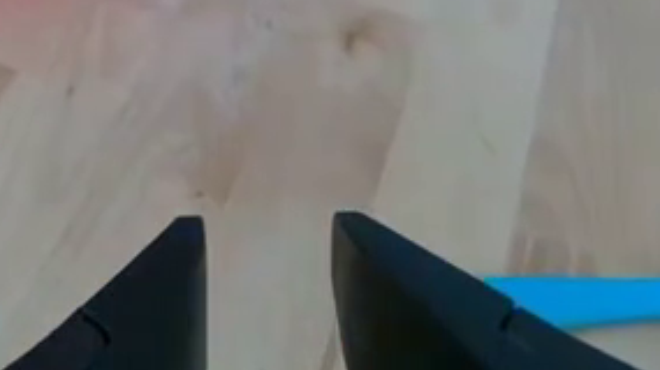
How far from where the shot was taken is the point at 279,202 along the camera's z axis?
261mm

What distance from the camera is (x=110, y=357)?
6.5 cm

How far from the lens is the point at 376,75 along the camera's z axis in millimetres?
289

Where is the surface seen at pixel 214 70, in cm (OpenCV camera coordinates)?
(-4.4, -4.4, 28.1)

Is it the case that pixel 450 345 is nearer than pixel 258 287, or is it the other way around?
pixel 450 345

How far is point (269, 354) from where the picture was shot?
0.24 m

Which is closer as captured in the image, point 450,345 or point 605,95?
point 450,345

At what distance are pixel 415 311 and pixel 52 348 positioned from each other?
36mm

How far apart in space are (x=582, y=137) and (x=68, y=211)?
185 millimetres

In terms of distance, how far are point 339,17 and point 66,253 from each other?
0.461 ft

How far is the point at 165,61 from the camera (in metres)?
0.28

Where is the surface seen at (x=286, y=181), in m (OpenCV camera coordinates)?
(-0.016, -0.001, 0.265)

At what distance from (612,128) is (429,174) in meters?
0.07

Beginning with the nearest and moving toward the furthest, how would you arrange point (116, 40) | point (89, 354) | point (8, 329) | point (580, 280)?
point (89, 354)
point (8, 329)
point (580, 280)
point (116, 40)

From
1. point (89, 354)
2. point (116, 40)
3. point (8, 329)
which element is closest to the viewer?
point (89, 354)

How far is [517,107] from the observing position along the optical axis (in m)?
0.29

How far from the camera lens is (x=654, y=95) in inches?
11.91

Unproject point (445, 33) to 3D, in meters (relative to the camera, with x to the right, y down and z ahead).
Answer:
(0.044, -0.060, 0.303)

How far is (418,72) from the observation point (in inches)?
11.52

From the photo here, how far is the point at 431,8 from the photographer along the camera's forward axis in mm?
308

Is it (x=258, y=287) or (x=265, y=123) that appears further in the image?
(x=265, y=123)

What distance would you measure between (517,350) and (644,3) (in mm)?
288

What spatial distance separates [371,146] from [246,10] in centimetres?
7.6
